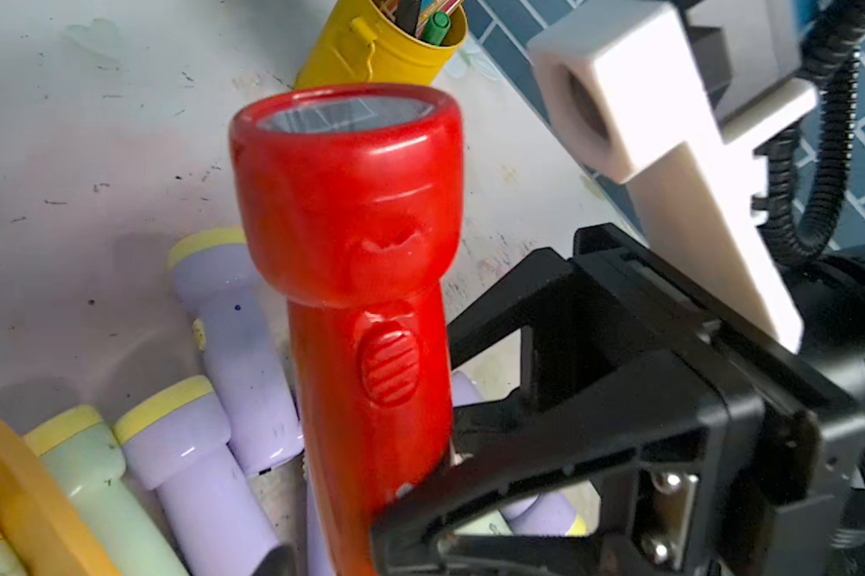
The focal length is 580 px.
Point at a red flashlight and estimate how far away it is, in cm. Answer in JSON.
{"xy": [343, 155], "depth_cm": 9.8}
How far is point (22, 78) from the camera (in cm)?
34.7
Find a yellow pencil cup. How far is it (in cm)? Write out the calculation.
Location: (360, 51)
Opposite edges: (332, 11), (442, 67)
Size in the image = √((442 − 332)² + (67 − 11)²) = 123 px
Physical size ≈ 8.4 cm
Distance = focal length × physical size / size in the image = 580 × 8.4 / 123 = 39.6 cm
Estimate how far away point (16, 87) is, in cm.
34.3
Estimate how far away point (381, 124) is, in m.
0.103
